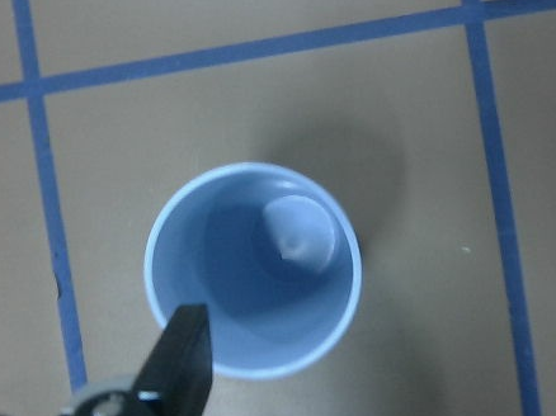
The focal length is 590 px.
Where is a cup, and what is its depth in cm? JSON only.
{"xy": [253, 242], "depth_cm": 31.3}
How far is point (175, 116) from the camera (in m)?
0.316
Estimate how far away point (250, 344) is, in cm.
24.3
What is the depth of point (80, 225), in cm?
32.1
